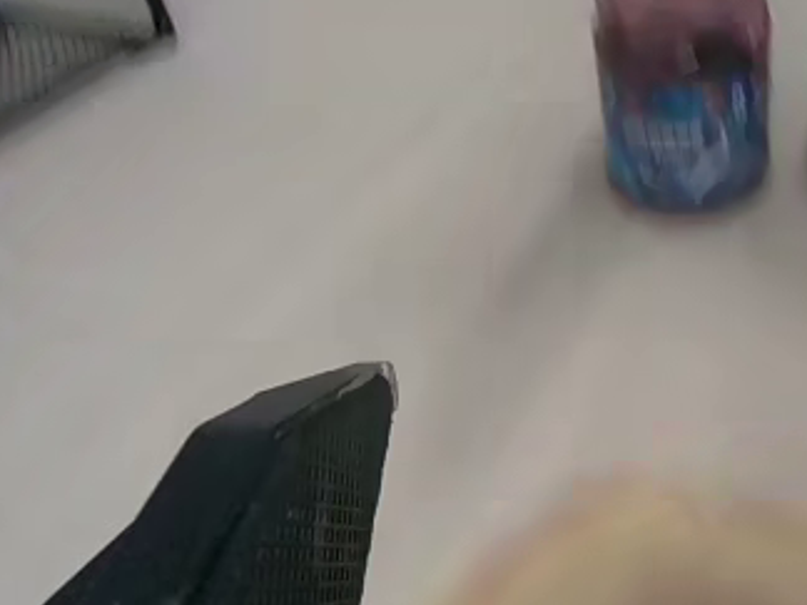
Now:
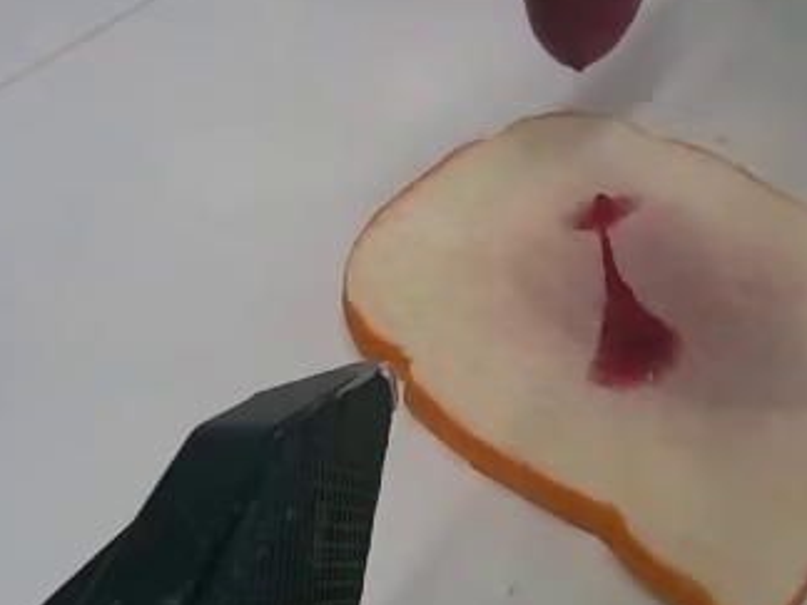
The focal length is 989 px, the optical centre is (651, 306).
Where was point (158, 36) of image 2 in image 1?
[138, 424]
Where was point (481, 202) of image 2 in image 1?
out of view
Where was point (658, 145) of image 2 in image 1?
[720, 510]
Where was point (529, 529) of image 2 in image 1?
out of view
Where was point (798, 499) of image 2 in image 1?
out of view
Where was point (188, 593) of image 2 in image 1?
on the gripper
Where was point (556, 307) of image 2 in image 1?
out of view
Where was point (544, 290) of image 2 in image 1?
out of view
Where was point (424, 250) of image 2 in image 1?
out of view
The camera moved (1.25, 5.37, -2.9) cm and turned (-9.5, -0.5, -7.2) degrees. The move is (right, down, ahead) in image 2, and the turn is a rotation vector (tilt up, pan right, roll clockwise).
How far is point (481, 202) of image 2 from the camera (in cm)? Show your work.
In image 1: out of view, so can't triangulate
Depth ≈ 24.5 cm
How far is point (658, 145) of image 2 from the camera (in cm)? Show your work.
In image 1: (720, 510)
Lens distortion: small
Corrected for the turn = (720, 510) rotated by (9.5, 0.5, 7.2) degrees = (712, 351)
Disparity in y = 351 − 145 = 206 px
Pixels from centre = 351 − 306 = 45 px
Depth = (focal length × move down − pixels from centre × move ahead) / disparity = (989 × 5.37 − 45 × (-2.9)) / 206 = (5310.93 − (-130.5)) / 206 = 5441.43 / 206 = 26.4 cm
